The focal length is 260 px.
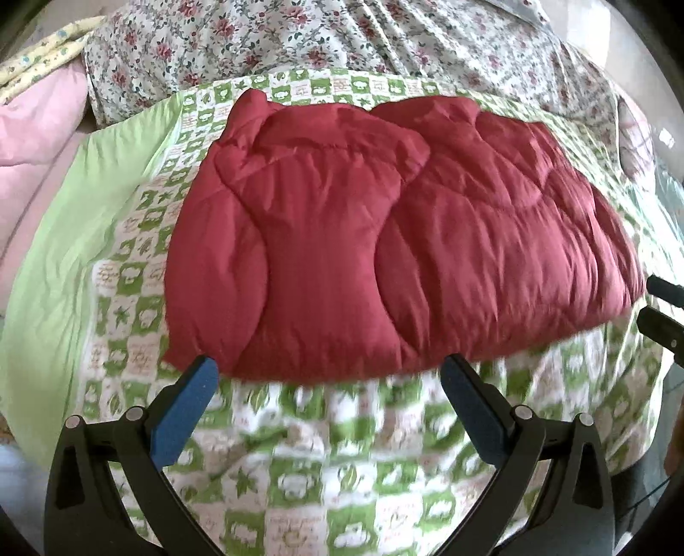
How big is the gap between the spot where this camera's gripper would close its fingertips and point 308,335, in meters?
0.015

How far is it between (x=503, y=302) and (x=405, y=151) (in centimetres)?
13.5

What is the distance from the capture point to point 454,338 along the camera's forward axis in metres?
0.139

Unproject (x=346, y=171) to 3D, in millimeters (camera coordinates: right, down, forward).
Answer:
(12, -77, 175)

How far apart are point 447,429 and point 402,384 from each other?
2.35 inches

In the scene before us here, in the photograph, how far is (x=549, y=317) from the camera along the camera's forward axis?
0.138 m

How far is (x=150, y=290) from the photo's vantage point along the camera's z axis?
233mm

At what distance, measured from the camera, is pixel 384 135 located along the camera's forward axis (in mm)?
200

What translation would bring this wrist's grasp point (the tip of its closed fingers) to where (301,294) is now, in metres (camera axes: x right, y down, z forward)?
(-0.015, -0.027, 0.012)

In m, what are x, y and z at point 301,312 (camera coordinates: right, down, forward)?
(-0.015, 0.018, 0.140)

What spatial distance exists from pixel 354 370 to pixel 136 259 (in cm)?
27.8

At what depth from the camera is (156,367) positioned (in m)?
0.193

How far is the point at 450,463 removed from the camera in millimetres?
167

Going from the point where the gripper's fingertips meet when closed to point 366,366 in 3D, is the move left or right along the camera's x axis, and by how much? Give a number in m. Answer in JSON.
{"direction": "right", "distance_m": 0.022}

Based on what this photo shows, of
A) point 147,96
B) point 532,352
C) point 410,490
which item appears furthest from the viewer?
point 147,96

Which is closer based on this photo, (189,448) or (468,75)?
(189,448)

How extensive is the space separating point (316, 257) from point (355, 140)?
117 mm

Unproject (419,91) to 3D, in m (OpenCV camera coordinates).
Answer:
(0.194, -0.405, 0.437)

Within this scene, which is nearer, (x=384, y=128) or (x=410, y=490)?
(x=410, y=490)

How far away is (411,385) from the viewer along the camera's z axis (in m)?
0.194

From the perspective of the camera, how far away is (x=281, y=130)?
215 millimetres

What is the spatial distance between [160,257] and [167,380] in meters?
0.140

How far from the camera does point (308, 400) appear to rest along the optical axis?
0.191 m

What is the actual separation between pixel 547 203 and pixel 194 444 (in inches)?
14.20

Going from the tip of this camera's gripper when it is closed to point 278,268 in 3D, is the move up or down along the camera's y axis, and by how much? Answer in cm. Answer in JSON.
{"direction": "up", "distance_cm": 4.1}

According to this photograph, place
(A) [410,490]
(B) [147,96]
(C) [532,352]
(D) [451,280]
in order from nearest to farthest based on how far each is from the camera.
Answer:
(D) [451,280] → (A) [410,490] → (C) [532,352] → (B) [147,96]

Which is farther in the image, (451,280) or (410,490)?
(410,490)
